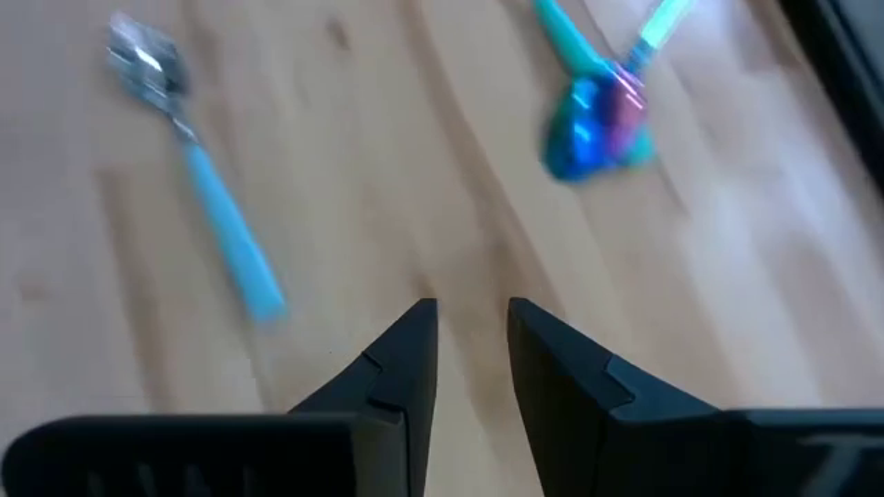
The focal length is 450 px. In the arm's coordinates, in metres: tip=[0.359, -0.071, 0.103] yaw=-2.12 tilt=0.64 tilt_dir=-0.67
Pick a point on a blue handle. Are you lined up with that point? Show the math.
Blue handle: at (241, 249)
Spot straight below the gripper: (442, 347)
Offset right in the picture ≈ -0.092 m
Offset up in the picture ≈ 0.042 m
Picture right, in the arm's axes = (cos(yaw), sin(yaw)) = (cos(-2.12), sin(-2.12)) = (-0.522, -0.853)
Picture up, in the arm's axes = (-sin(yaw), cos(yaw)) = (0.853, -0.522)
Move = offset right · picture right + offset up · picture up = -0.092 · (-0.522, -0.853) + 0.042 · (0.853, -0.522) = (0.084, 0.057) m
Target = tip + move = (0.359, -0.071) + (0.084, 0.057) = (0.443, -0.014) m
Length of the move = √(0.084² + 0.057²) = 0.102 m
Lined up (within 0.02 m)? 0.102 ≥ 0.02, so no
